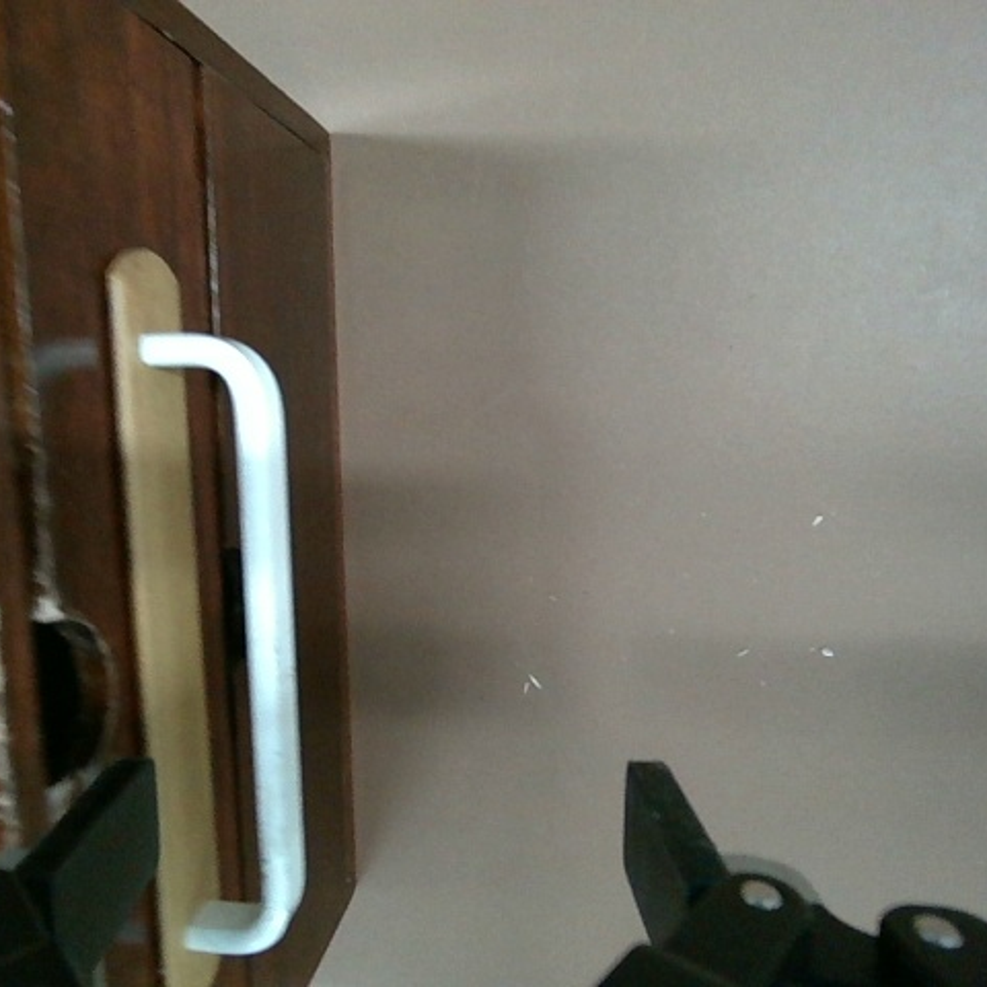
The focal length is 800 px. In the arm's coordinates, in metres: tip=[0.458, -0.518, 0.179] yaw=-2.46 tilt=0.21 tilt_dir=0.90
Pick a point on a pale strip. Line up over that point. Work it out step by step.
Pale strip: at (159, 619)
Where the gripper would land: (502, 591)
Gap right in the picture ≈ -0.068 m
Gap up in the picture ≈ 0.028 m, ignoring height (the point only appears below the landing spot because of the viewpoint)
Picture right, in the arm's axes = (cos(yaw), sin(yaw)) = (cos(-2.46), sin(-2.46)) = (-0.777, -0.630)
Picture up, in the arm's axes = (-sin(yaw), cos(yaw)) = (0.630, -0.777)
Move = gap right × picture right + gap up × picture up = -0.068 × (-0.777, -0.630) + 0.028 × (0.630, -0.777) = (0.070, 0.021) m
New position = tip + move = (0.458, -0.518) + (0.070, 0.021) = (0.528, -0.497) m
Distance to move = √(0.070² + 0.021²) = 0.073 m
Already lined up (within 0.02 m)? 0.073 ≥ 0.02, so no
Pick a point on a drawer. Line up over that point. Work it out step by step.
Drawer: at (270, 311)
Where the gripper would land: (502, 591)
Gap right in the picture ≈ -0.069 m
Gap up in the picture ≈ 0.113 m
Picture right, in the arm's axes = (cos(yaw), sin(yaw)) = (cos(-2.46), sin(-2.46)) = (-0.777, -0.630)
Picture up, in the arm's axes = (-sin(yaw), cos(yaw)) = (0.630, -0.777)
Move = gap right × picture right + gap up × picture up = -0.069 × (-0.777, -0.630) + 0.113 × (0.630, -0.777) = (0.125, -0.044) m
New position = tip + move = (0.458, -0.518) + (0.125, -0.044) = (0.583, -0.562) m
Distance to move = √(0.125² + (-0.044)²) = 0.133 m
Already lined up (within 0.02 m)? 0.133 ≥ 0.02, so no
